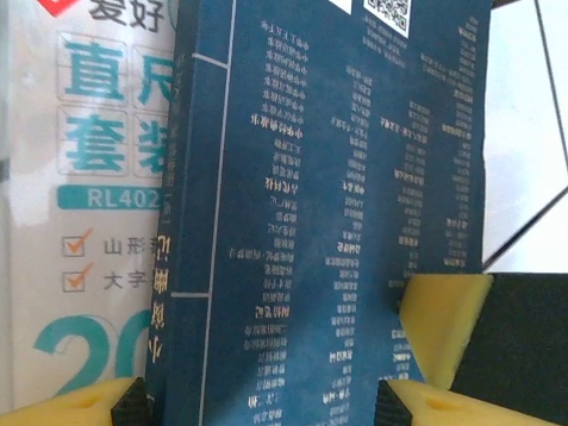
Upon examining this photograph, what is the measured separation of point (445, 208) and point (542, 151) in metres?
0.103

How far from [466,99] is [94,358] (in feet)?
0.495

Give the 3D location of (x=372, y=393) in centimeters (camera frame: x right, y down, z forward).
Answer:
(2.6, 5.3, 13.8)

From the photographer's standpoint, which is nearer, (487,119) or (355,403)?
(355,403)

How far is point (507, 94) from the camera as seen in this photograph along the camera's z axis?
0.217 meters

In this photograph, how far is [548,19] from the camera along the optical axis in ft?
0.799

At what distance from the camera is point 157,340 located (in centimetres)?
9.9

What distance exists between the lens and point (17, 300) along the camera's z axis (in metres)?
0.091

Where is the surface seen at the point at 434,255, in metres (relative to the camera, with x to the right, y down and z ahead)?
(0.050, 0.014, 0.161)

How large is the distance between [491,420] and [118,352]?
2.99 inches

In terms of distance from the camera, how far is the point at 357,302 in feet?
0.441

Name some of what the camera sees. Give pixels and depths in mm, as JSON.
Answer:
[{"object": "packet", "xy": [79, 180], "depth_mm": 100}, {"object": "book", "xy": [316, 240], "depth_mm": 124}]

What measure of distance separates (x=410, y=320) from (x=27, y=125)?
113 mm

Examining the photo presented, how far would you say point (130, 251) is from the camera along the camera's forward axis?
106 millimetres

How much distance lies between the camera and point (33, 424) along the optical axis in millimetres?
68

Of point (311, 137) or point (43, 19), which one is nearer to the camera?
point (43, 19)

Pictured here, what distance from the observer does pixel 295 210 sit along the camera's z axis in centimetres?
11.9
